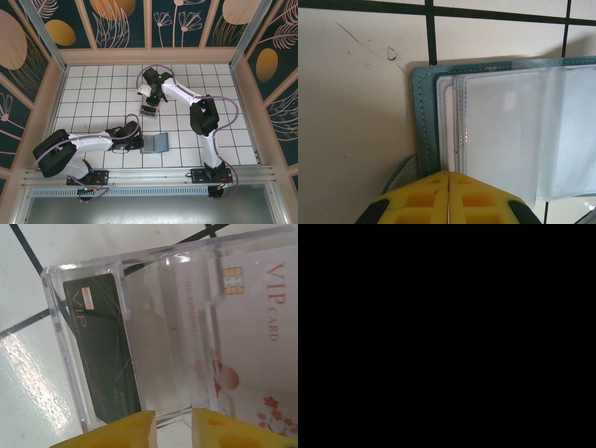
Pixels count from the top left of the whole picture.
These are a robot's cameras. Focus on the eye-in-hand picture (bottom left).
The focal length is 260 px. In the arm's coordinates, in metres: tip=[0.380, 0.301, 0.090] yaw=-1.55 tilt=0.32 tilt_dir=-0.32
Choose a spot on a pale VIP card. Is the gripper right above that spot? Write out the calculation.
Pale VIP card: pixel (266, 363)
Going straight down, the gripper lands at: (159, 362)
Error right in the picture: about 0.041 m
Error up in the picture: about 0.014 m
Picture right, in the arm's axes = (cos(yaw), sin(yaw)) = (cos(-1.55), sin(-1.55)) = (0.021, -1.000)
Picture up, in the arm's axes = (-sin(yaw), cos(yaw)) = (1.000, 0.021)
Move = error right * picture right + error up * picture up = 0.041 * (0.021, -1.000) + 0.014 * (1.000, 0.021) = (0.015, -0.041) m
Target = tip + move = (0.380, 0.301) + (0.015, -0.041) = (0.395, 0.260) m
Distance to move = sqrt(0.015^2 + (-0.041)^2) = 0.044 m
Lined up (within 0.02 m)? 0.044 >= 0.02, so no
